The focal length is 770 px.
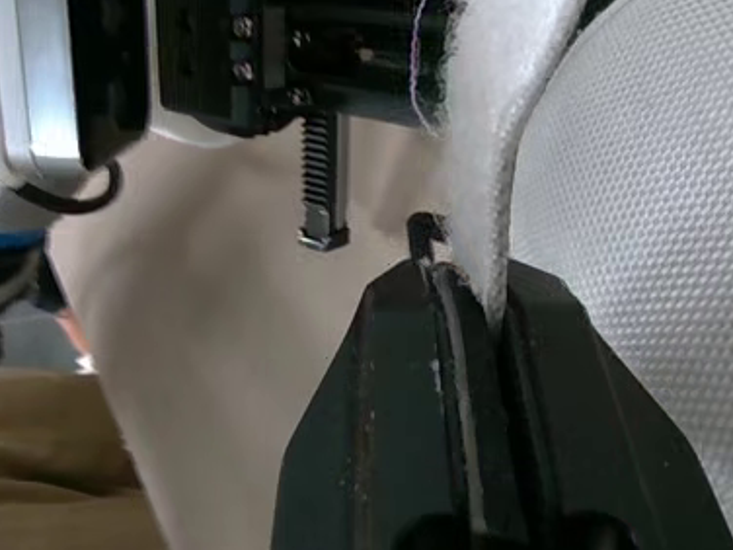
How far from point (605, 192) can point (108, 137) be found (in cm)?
10.0

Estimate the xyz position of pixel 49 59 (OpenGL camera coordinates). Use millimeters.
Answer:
(-59, 40, -142)

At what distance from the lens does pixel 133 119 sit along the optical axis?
0.565 feet

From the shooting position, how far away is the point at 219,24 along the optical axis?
17.4 centimetres

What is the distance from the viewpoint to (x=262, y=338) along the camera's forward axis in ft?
0.915

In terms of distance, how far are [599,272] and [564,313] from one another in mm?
60

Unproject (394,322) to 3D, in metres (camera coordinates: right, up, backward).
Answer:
(0.003, -0.004, -0.071)

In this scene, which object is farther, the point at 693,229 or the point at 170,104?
the point at 170,104

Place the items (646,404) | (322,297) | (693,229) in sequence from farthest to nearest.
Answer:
(322,297) → (693,229) → (646,404)

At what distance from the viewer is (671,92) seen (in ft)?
0.412

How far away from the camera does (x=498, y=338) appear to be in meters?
0.073

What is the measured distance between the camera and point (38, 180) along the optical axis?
15.5cm

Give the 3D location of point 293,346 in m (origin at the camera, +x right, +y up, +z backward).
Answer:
(-0.025, -0.024, -0.265)

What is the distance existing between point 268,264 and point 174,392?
0.079m

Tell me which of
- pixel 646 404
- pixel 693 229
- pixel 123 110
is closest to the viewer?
pixel 646 404

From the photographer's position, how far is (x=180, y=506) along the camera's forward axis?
0.308 meters

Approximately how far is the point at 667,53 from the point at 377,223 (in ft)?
0.408

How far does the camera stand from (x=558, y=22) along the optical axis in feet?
0.227

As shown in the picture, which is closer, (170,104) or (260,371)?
(170,104)

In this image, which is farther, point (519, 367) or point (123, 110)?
point (123, 110)

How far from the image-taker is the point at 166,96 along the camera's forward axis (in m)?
0.189

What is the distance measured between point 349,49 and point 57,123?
0.229 feet
